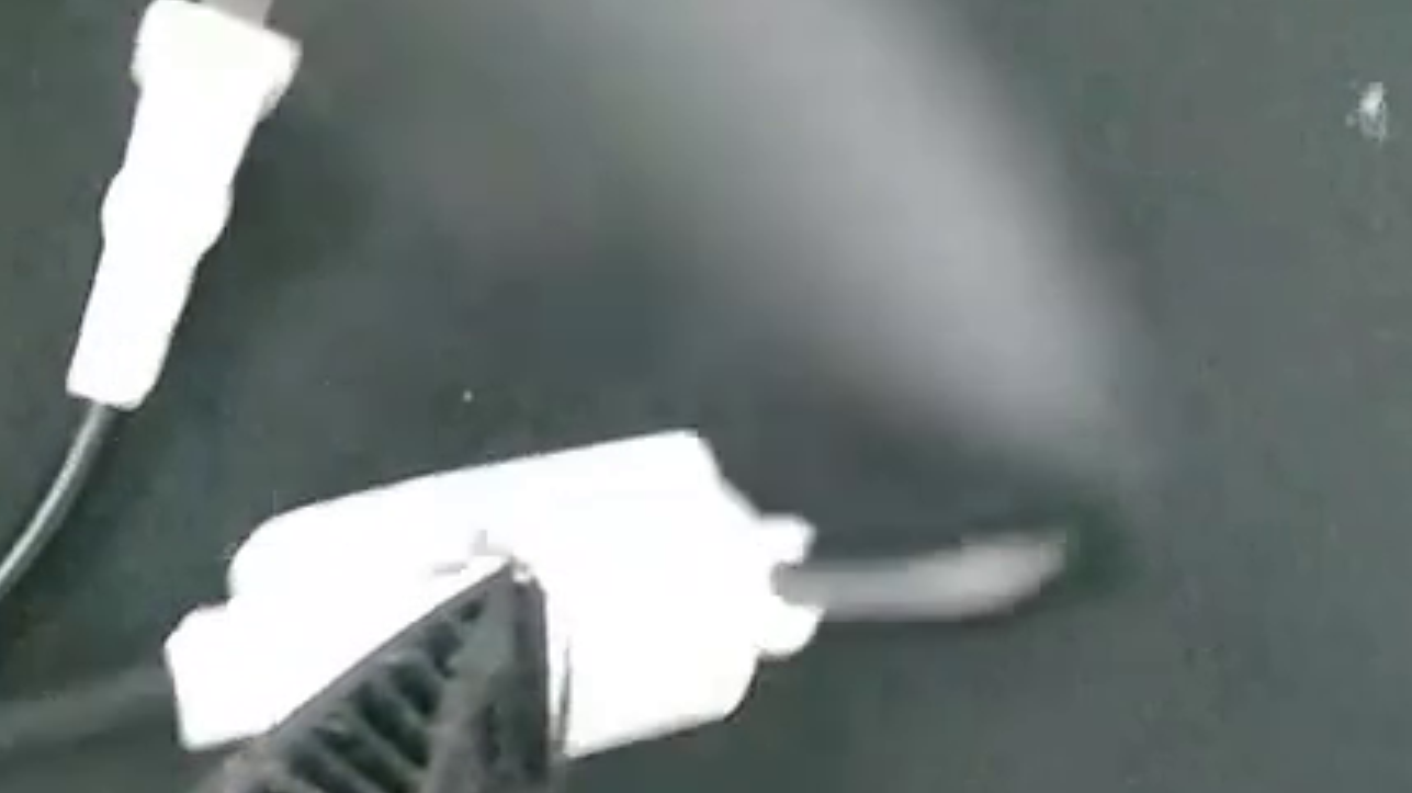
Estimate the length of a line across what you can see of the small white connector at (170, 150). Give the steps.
Physical size ≈ 4.4 cm
Endpoints: (66, 382), (232, 13)
Size in the image = √((232 − 66)² + (382 − 13)²) = 405 px
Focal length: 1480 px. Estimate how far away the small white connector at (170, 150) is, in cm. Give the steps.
Distance from the camera = focal length × physical size / size in the image = 1480 × 4.4 / 405 = 16.1 cm
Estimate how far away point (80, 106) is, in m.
0.157
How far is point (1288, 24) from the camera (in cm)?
22.0
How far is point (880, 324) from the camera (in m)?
0.190
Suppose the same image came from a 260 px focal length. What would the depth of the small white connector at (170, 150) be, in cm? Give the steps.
Distance from the camera = focal length × physical size / size in the image = 260 × 4.4 / 405 = 2.8 cm
